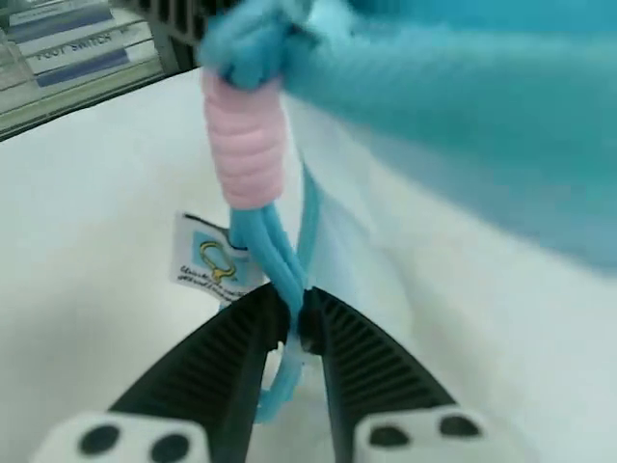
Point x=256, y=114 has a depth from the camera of 9.8 cm.
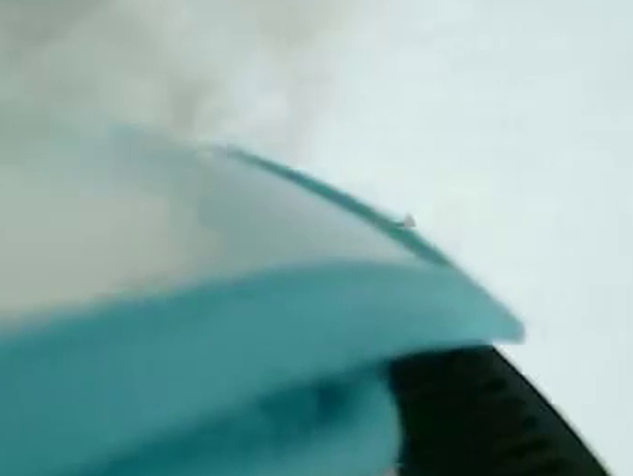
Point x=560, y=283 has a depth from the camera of 39.2 cm.
